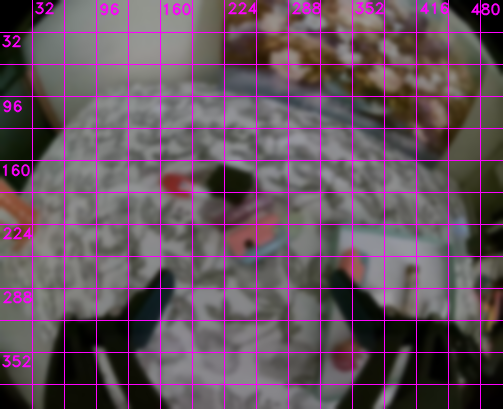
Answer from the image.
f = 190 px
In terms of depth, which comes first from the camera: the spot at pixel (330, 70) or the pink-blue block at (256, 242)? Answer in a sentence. The pink-blue block at (256, 242) is nearer.
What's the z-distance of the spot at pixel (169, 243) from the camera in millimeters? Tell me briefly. Approximately 235 mm.
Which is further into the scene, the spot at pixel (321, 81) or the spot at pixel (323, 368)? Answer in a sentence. The spot at pixel (321, 81) is the more distant one.
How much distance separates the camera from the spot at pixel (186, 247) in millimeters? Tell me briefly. Roughly 235 mm.
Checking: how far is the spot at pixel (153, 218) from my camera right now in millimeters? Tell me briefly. Roughly 248 mm.
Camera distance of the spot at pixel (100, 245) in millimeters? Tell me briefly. 224 mm, roughly.
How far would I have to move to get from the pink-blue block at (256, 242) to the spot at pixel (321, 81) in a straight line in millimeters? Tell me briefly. Approximately 347 mm.
